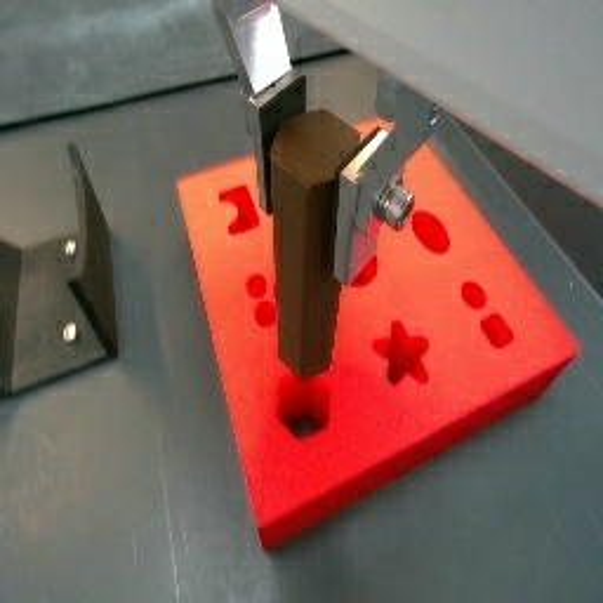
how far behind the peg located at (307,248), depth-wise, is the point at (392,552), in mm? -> The point at (392,552) is farther by 98mm.
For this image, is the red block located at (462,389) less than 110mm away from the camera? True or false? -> False.
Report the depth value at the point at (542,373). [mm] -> About 238mm from the camera.
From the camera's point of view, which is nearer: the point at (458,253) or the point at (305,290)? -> the point at (305,290)
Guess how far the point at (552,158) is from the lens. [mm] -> Around 64mm.
